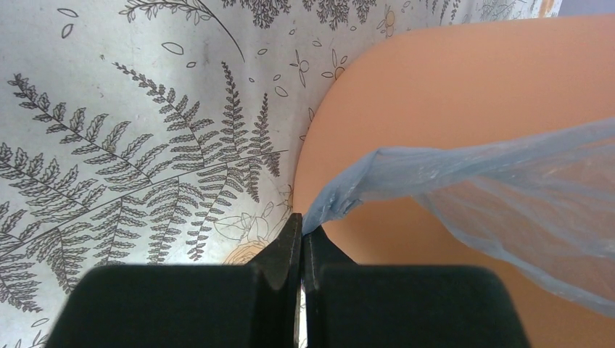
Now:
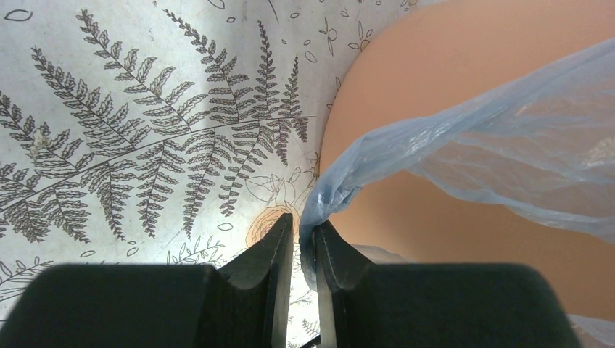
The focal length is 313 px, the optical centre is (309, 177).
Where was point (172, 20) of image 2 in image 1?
[124, 73]
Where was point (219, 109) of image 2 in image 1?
[182, 157]
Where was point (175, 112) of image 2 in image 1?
[132, 166]
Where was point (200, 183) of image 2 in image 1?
[165, 232]
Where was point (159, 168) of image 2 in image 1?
[117, 225]
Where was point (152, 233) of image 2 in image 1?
hidden
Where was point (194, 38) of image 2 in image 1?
[150, 88]
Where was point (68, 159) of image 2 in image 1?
[10, 232]
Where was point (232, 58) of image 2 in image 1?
[194, 103]
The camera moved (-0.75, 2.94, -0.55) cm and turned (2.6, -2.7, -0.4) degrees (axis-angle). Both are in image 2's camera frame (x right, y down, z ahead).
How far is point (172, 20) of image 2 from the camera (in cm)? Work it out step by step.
Same point in image 1: (124, 73)
Lens distortion: small
Corrected for the turn = (124, 73) rotated by (-2.6, 2.7, 0.4) degrees = (146, 90)
Disparity in y = 90 - 20 = 70 px
Pixels from centre = 90 - 177 = -87 px
Depth = (focal length × move down - pixels from centre × move ahead) / disparity = (313 × 2.94 - (-87) × (-0.55)) / 70 = (920.22 - 47.85) / 70 = 872.37 / 70 = 12.5 cm
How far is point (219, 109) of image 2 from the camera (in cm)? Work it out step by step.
Same point in image 1: (182, 157)
Lens distortion: small
Corrected for the turn = (182, 157) rotated by (-2.6, 2.7, 0.4) degrees = (199, 171)
Disparity in y = 171 - 109 = 62 px
Pixels from centre = 171 - 177 = -6 px
Depth = (focal length × move down - pixels from centre × move ahead) / disparity = (313 × 2.94 - (-6) × (-0.55)) / 62 = (920.22 - 3.3) / 62 = 916.92 / 62 = 14.8 cm
